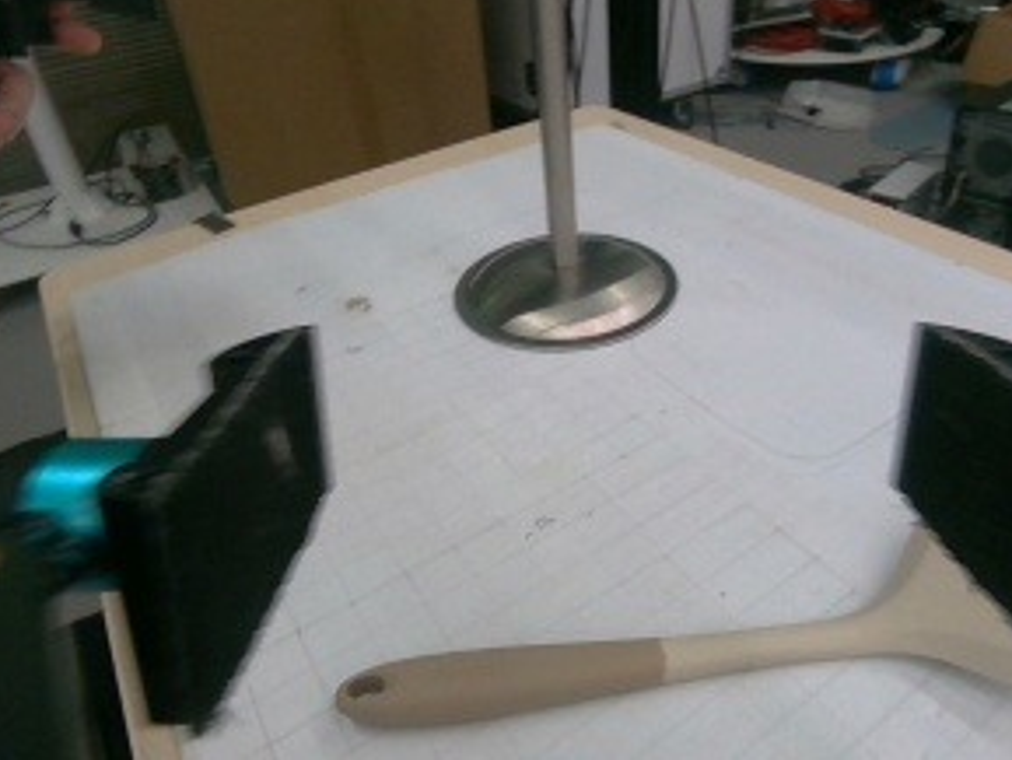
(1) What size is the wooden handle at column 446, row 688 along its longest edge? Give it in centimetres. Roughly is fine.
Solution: Approximately 12 cm
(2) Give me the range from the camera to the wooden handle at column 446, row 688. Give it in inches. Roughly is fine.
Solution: Approximately 10 in
